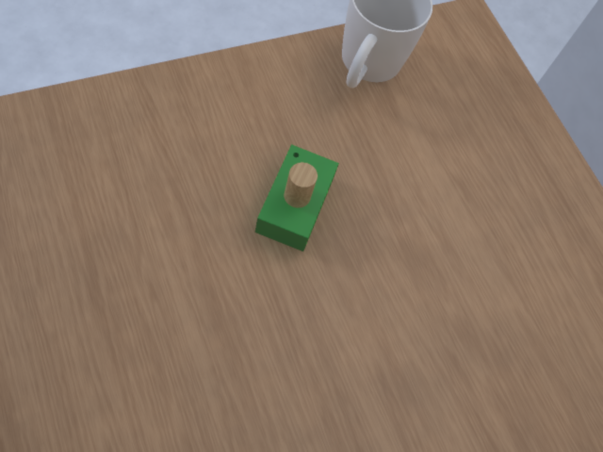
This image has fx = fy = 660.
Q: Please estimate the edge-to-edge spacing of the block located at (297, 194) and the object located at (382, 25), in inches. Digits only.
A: 3
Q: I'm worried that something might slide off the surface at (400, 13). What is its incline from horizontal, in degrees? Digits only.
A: 85
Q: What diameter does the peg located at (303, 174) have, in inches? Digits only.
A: 1
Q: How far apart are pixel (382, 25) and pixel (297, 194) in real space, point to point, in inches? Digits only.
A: 9
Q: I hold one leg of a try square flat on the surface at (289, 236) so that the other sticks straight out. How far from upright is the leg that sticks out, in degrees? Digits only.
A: 89
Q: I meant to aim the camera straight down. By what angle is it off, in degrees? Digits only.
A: 27
